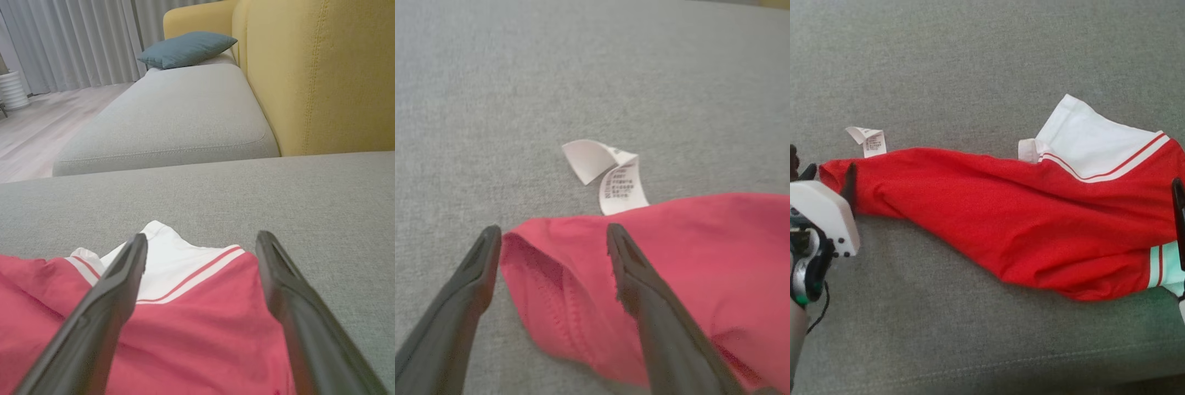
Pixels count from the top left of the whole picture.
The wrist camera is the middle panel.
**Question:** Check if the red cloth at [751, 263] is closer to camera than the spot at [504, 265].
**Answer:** No.

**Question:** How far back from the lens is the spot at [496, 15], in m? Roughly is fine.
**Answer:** 0.20

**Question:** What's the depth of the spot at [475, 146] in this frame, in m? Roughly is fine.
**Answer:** 0.14

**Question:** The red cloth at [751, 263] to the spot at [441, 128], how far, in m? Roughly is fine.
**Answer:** 0.17

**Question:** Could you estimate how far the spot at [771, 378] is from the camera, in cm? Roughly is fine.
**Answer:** 10

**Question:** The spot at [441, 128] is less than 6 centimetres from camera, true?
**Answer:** No.

